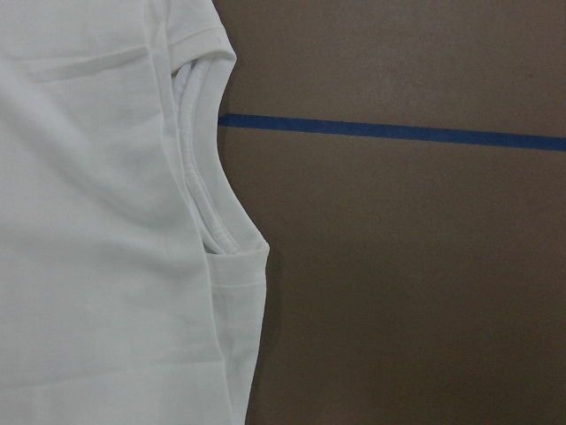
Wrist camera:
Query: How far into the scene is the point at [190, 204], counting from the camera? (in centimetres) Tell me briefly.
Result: It's about 28.2 centimeters away.
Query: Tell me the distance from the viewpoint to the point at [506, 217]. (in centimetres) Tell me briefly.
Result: Estimated at 28.2 centimeters.
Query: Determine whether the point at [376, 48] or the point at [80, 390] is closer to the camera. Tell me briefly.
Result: The point at [80, 390] is the nearer one.
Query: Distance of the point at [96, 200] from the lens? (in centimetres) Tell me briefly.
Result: Looks like 28.4 centimeters.
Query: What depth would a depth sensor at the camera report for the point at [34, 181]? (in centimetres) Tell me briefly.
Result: The depth is 28.8 centimeters.
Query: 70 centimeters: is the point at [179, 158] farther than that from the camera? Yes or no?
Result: No.
